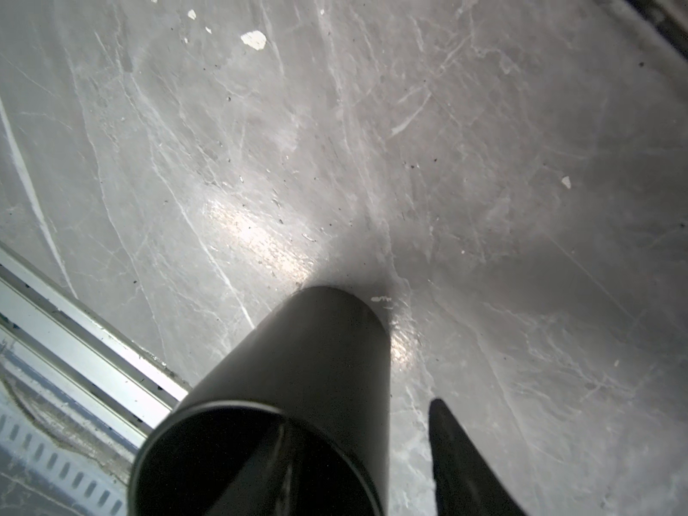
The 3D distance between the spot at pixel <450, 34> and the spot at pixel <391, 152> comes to six centimetres.
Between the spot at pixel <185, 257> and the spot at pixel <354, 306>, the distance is eleven centimetres.
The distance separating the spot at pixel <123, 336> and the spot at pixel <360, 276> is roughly sixteen centimetres.
